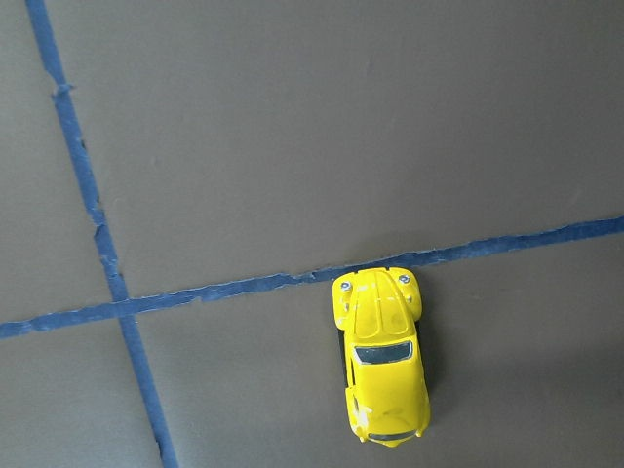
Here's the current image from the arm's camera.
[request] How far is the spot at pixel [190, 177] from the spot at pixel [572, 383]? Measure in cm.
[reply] 25.4 centimeters
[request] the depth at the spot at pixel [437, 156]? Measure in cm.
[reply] 24.2 centimeters
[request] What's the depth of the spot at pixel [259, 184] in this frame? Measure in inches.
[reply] 9.8 inches
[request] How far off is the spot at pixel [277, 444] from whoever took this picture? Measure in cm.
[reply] 28.6 centimeters
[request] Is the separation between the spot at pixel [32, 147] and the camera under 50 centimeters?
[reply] Yes
